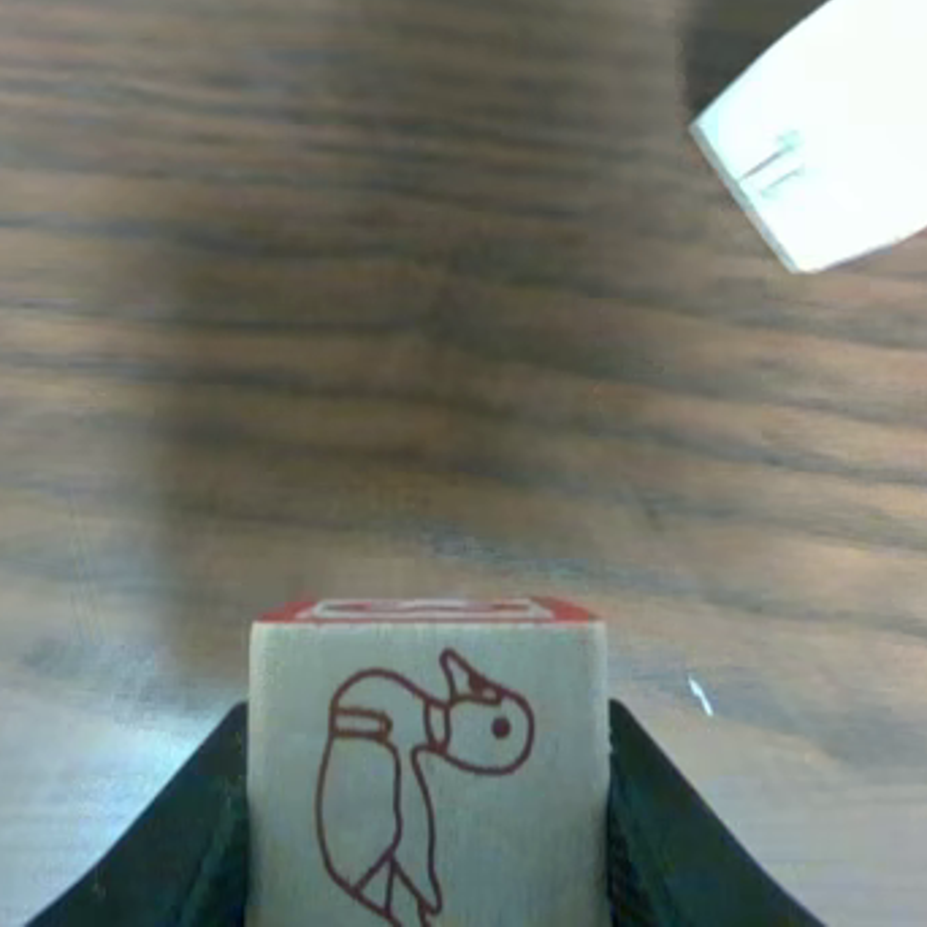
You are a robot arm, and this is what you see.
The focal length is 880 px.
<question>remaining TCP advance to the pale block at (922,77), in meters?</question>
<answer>0.053 m.</answer>
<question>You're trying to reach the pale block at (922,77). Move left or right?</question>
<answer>Hmm, right.</answer>
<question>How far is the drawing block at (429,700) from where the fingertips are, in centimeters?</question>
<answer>Looks like 2.3 cm.</answer>
